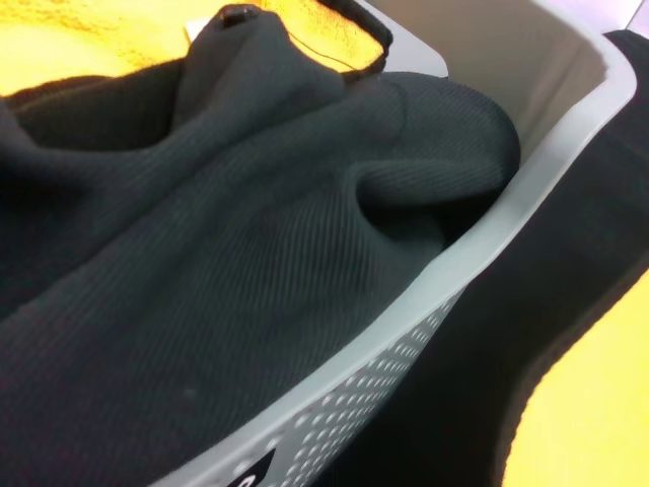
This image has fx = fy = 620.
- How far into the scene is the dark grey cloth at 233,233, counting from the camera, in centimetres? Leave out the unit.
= 13.0
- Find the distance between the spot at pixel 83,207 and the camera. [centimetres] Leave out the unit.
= 11.1
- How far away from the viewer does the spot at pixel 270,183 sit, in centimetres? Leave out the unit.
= 14.1
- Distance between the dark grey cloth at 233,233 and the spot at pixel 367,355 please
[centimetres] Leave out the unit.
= 3.9
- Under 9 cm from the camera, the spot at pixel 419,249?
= no
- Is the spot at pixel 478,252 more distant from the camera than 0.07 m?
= yes
